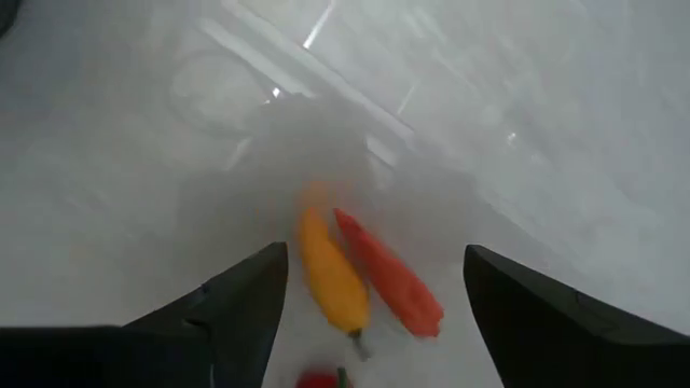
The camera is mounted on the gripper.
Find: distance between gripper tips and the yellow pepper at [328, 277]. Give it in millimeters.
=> 18 mm
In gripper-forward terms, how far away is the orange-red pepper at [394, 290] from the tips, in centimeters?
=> 0.6 cm
